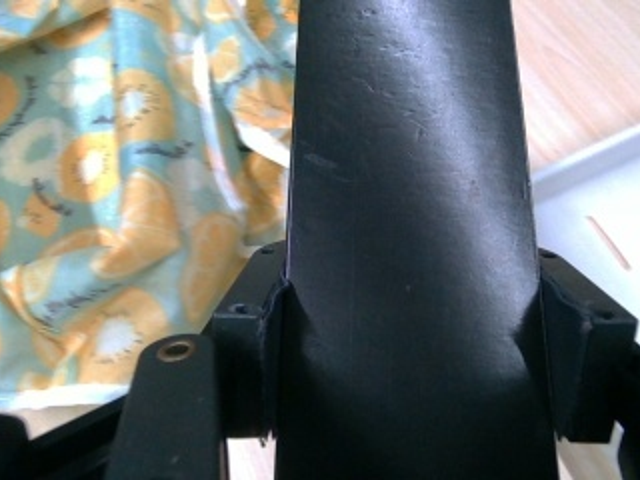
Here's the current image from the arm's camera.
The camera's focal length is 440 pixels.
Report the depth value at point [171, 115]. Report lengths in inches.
8.3 inches.
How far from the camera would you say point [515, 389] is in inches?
3.0 inches.
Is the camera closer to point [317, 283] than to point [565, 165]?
Yep.
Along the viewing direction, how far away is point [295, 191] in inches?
3.5 inches.
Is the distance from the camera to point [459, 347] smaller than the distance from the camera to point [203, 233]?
Yep.
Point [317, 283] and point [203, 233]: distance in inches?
4.8 inches.
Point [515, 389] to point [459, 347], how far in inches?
0.5 inches.
